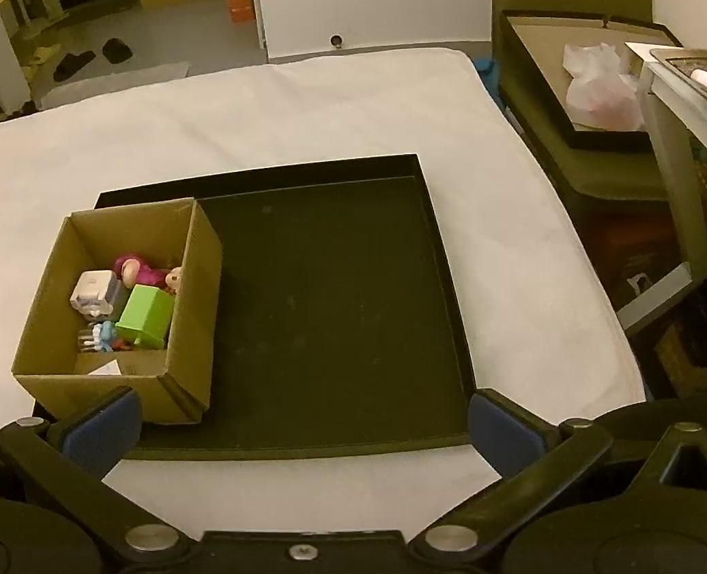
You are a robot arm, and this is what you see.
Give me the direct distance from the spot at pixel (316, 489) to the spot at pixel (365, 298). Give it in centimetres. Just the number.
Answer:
19.7
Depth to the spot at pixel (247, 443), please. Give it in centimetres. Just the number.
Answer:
41.7
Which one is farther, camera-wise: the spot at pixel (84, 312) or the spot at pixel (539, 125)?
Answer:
spot at pixel (539, 125)
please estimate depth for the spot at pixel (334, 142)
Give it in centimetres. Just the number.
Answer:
68.8
